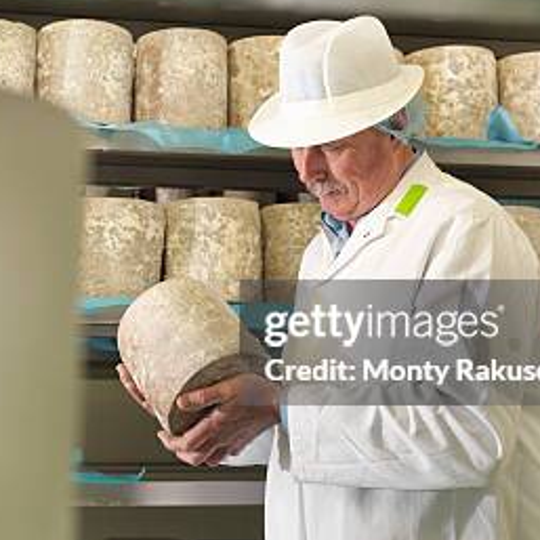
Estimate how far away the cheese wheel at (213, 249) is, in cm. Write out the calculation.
Edge pixels: (231, 196), (231, 301)
Real size ≈ 21.2 cm
Size in pixels = 301 - 196 = 105 px
Focal length ≈ 1140 px
Depth = focal length · real size / size in pixels = 1140 · 21.2 / 105 = 230.2 cm
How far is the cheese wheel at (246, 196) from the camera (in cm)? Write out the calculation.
Edge pixels: (223, 191), (275, 201)
Real size ≈ 12.3 cm
Size in pixels = √((275 - 223)² + (201 - 191)²) = 53 px
Depth = focal length · real size / size in pixels = 1140 · 12.3 / 53 = 264.6 cm
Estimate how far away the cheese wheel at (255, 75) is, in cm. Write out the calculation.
Edge pixels: (256, 35), (245, 127)
Real size ≈ 19.6 cm
Size in pixels = √((256 - 245)² + (127 - 35)²) = 93 px
Depth = focal length · real size / size in pixels = 1140 · 19.6 / 93 = 240.3 cm
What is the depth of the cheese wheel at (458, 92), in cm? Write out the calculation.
Edge pixels: (452, 44), (452, 138)
Real size ≈ 20.1 cm
Size in pixels = 138 - 44 = 94 px
Depth = focal length · real size / size in pixels = 1140 · 20.1 / 94 = 243.8 cm
